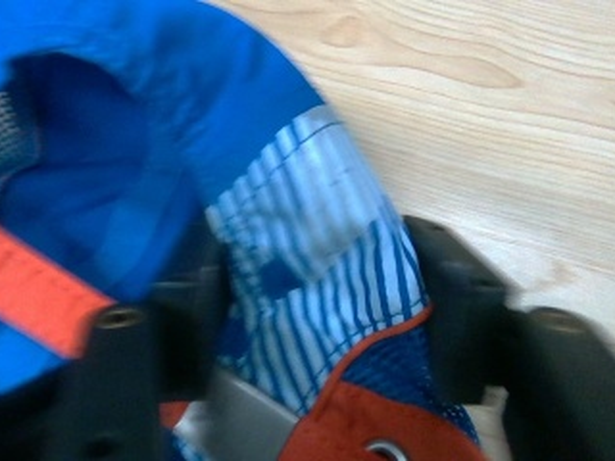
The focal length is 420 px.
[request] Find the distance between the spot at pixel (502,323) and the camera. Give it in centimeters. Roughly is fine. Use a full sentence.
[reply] The distance from the camera to the spot at pixel (502,323) is 7 centimeters.
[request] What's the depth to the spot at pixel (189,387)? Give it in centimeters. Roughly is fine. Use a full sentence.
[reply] The camera sees the spot at pixel (189,387) at a depth of 7 centimeters.
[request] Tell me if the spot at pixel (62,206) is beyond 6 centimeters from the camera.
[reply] Yes.
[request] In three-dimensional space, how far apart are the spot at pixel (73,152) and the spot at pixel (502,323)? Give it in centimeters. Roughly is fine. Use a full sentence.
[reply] From the spot at pixel (73,152) to the spot at pixel (502,323) it is 10 centimeters.
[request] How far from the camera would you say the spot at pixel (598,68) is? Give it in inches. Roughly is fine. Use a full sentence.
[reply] The depth of the spot at pixel (598,68) is 6 inches.
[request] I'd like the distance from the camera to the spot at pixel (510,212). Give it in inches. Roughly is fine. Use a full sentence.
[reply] Along the camera's viewing axis, the spot at pixel (510,212) is 5 inches out.
